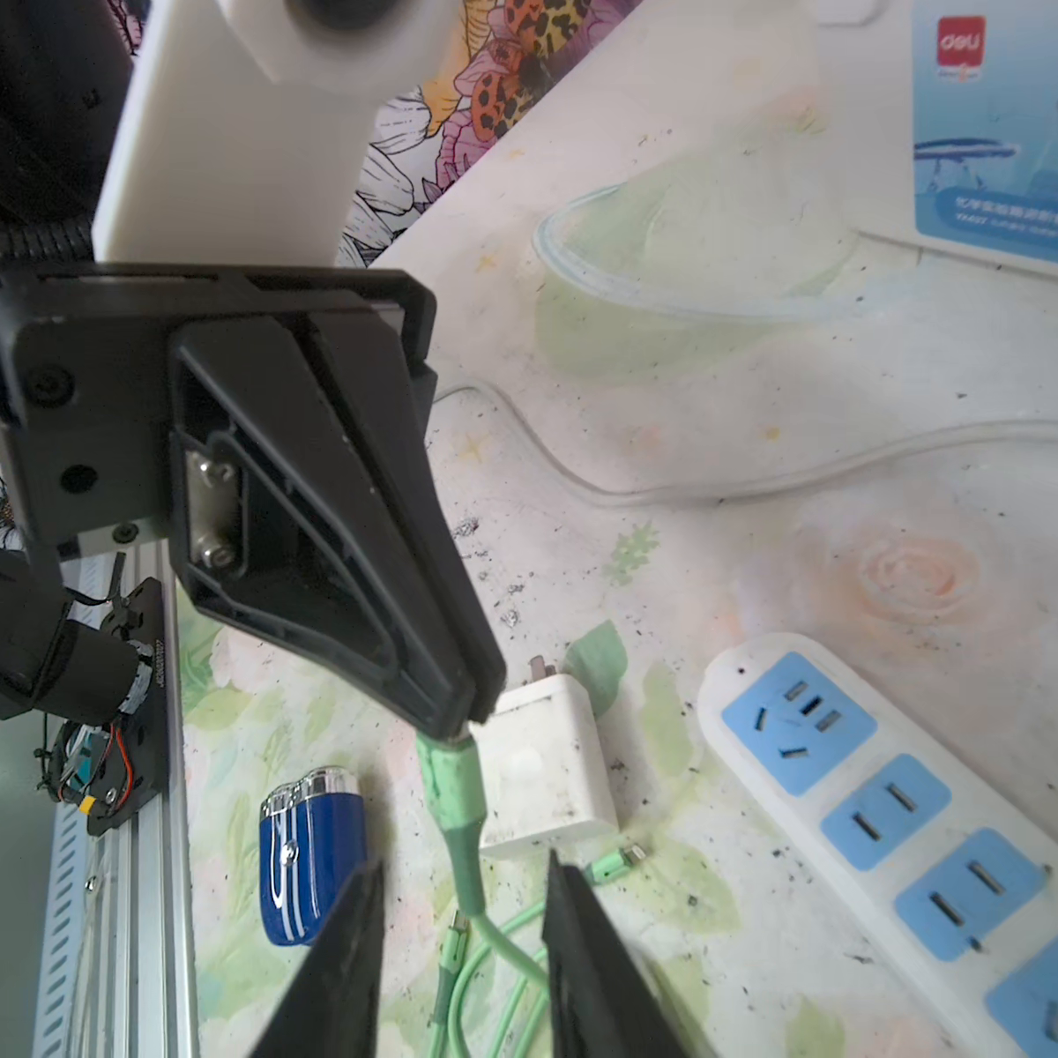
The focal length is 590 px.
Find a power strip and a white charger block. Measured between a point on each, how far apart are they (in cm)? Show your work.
Power strip: pixel (1035, 960), depth ~ 15.0 cm
White charger block: pixel (541, 755), depth ~ 24.0 cm
Difference in the image plane ~ 11.5 cm
Depth difference = 24.0 - 15.0 = 9.0 cm
Straight-line distance = sqrt(difference in the image plane**2 + depth difference**2) = sqrt(11.5**2 + 9.0**2) = 14.6 cm
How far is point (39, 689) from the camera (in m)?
0.392
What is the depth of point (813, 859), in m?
0.185
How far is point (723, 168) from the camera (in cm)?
38.8
